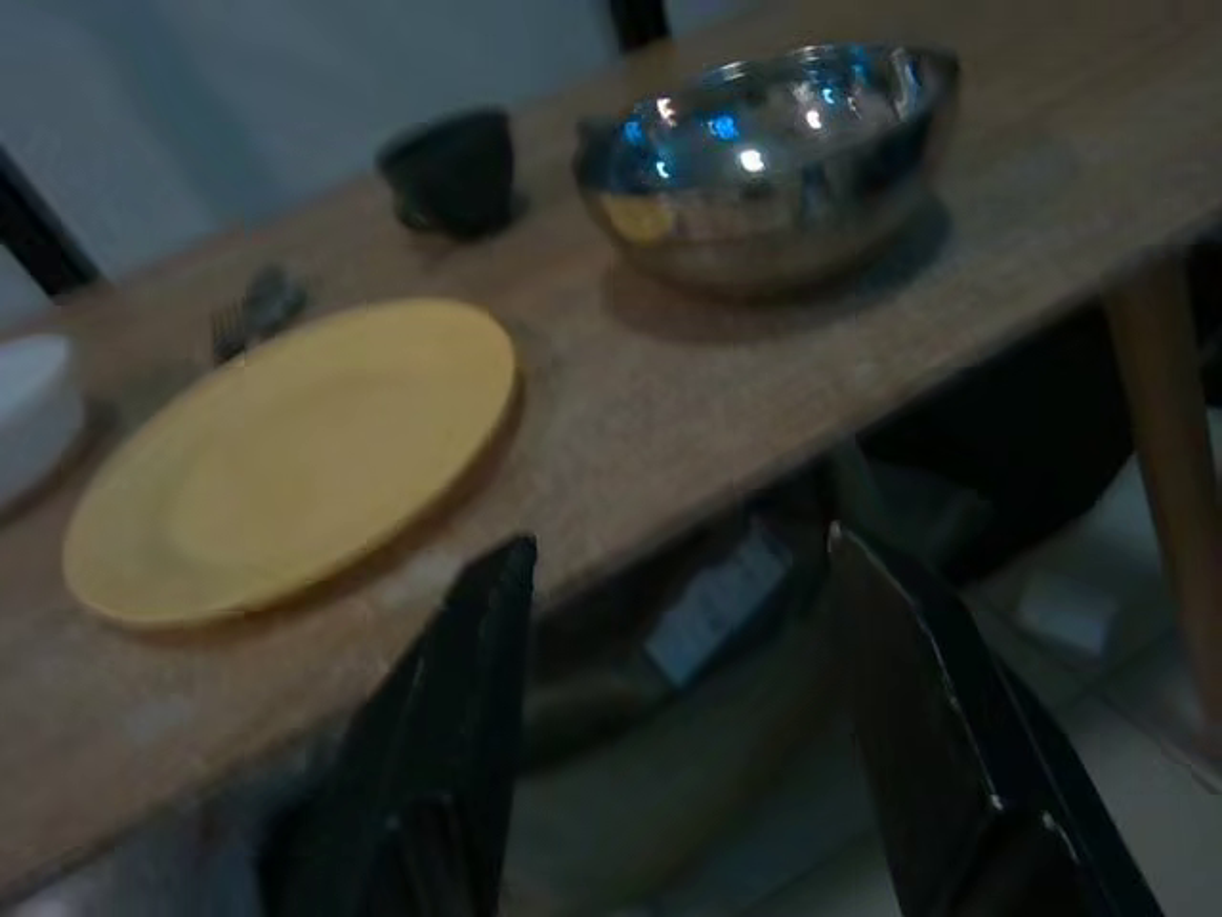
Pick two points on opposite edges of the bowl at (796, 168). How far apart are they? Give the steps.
Actual size: about 15.2 cm
Opposite edges: (592, 215), (947, 135)
Size in the image = sqrt((947 - 592)^2 + (215 - 135)^2) = 364 px
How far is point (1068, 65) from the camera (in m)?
0.461
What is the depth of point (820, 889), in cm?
80.6
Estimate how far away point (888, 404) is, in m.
0.276
